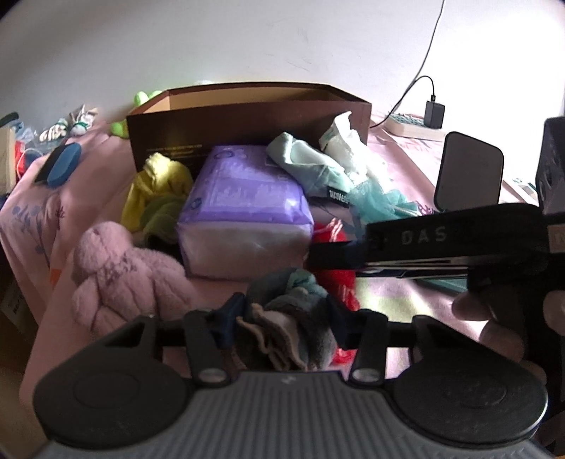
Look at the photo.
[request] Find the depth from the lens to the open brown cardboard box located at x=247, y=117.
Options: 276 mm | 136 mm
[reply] 276 mm
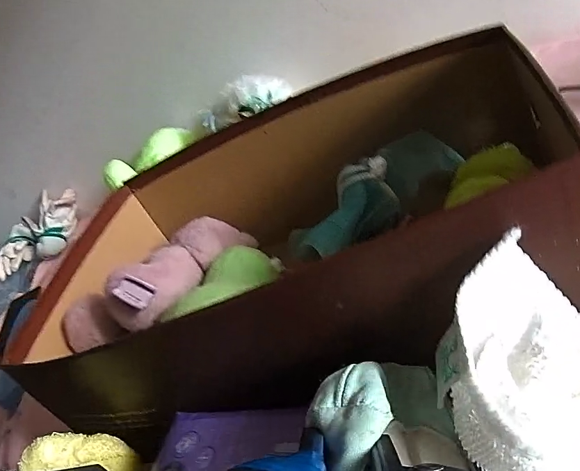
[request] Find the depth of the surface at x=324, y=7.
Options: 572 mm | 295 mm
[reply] 572 mm
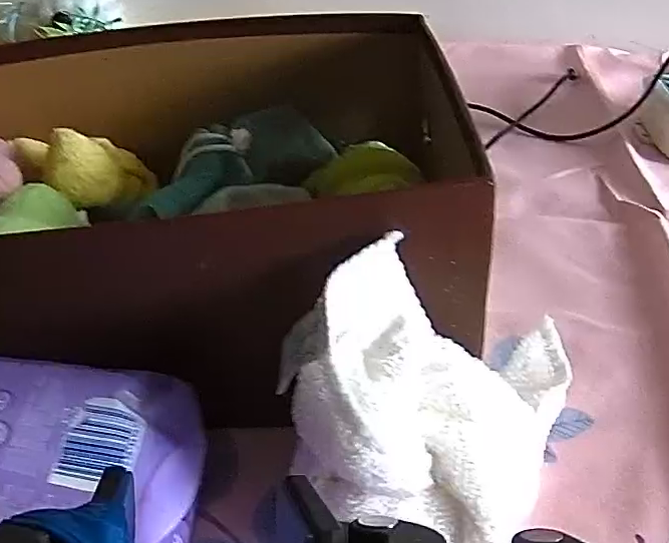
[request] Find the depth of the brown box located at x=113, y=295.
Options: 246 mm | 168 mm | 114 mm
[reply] 246 mm
